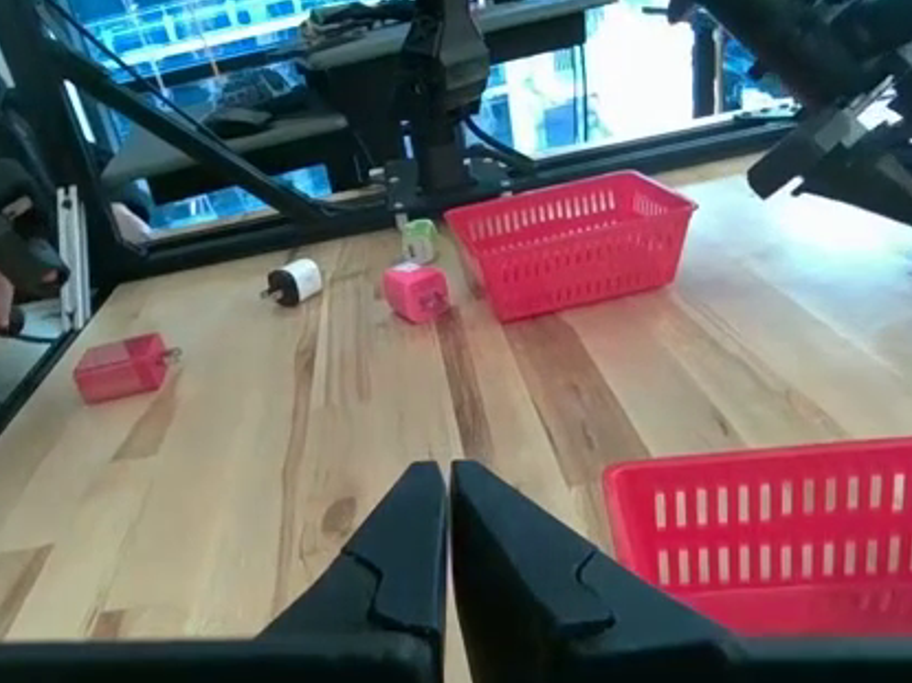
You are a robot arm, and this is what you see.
1. Does the gripper move toward the red plug adapter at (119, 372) when it travels right?
[1] Yes
[2] No
2
2. What horizontal direction, left or right, takes the basket at (574, 244) to the red plug adapter in this picture?
[1] left
[2] right
1
3. Should the red plug adapter go down or up in the frame in order to reach the basket at (574, 244)?
[1] down
[2] up
2
4. Does pushing the gripper 20 centimetres ahead make its fingertips undershoot the red plug adapter?
[1] No
[2] Yes
2
